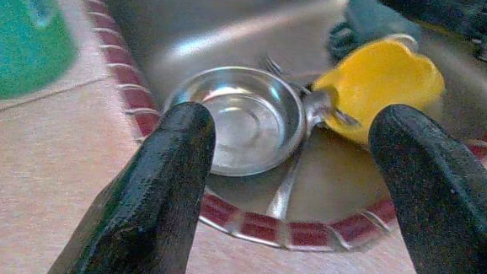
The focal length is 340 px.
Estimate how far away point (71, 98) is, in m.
0.18
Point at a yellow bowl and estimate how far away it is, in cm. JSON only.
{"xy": [381, 75], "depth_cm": 34.8}
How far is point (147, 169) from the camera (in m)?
0.07
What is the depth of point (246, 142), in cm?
34.8
